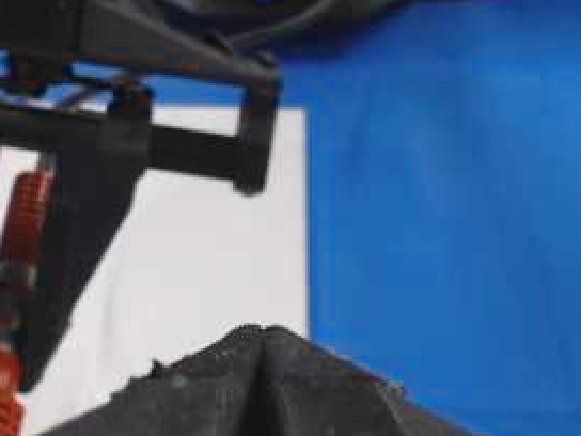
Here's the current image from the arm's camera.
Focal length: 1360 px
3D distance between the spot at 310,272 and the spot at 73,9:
21 centimeters.
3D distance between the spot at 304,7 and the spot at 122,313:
26 centimeters.
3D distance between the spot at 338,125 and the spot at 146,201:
11 centimeters.
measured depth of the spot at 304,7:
73 centimeters.
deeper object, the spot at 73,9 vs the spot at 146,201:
The spot at 146,201.
